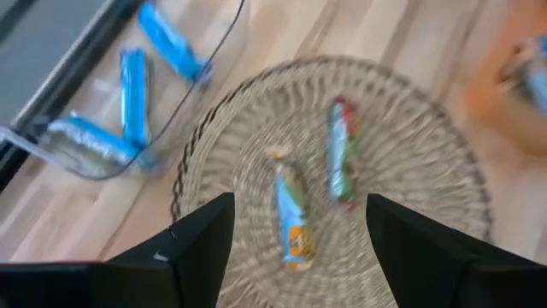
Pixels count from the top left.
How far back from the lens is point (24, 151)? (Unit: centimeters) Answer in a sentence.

Point (24, 151) sits 31.4 cm from the camera.

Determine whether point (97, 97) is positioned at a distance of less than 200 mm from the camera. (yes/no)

No

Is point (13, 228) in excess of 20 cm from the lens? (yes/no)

Yes

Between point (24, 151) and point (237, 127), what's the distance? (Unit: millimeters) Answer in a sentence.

The segment joining point (24, 151) and point (237, 127) has a length of 245 mm.

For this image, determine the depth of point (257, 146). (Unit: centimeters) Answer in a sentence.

The camera sees point (257, 146) at a depth of 33.0 cm.

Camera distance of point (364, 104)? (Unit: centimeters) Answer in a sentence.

Measured from the camera, point (364, 104) is 34.9 cm away.

